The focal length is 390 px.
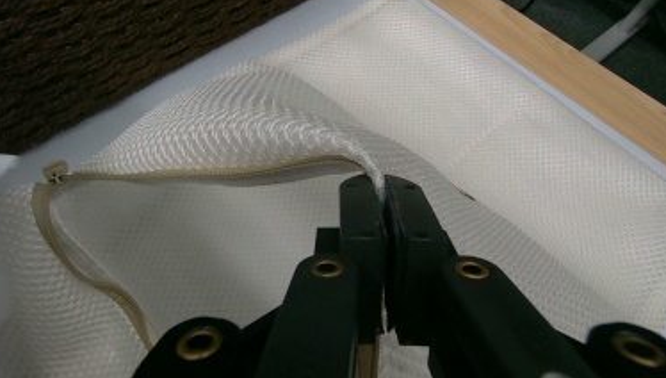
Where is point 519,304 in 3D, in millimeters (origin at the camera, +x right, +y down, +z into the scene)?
(30, 19, 62)

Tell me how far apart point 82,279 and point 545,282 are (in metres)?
0.25

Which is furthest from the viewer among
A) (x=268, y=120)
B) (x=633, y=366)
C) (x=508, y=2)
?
(x=508, y=2)

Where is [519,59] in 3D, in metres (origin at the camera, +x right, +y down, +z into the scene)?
(0.154, -0.107, 0.316)

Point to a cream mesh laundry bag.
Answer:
(517, 132)

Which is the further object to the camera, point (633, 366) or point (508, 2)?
point (508, 2)

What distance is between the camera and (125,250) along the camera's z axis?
0.21 m

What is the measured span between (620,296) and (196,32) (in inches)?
12.65

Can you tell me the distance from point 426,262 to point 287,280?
0.475ft

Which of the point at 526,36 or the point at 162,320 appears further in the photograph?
the point at 526,36

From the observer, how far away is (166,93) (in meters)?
0.28

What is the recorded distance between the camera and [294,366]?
5.2 cm

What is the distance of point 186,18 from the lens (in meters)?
0.26

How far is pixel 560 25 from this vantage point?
1.16 m

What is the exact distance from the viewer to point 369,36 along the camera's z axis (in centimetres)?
30.6

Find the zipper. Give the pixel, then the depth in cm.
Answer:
(98, 280), 20.2 cm

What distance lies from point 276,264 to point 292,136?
3.88 inches

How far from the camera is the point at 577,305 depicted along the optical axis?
212mm

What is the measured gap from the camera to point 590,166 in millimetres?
263
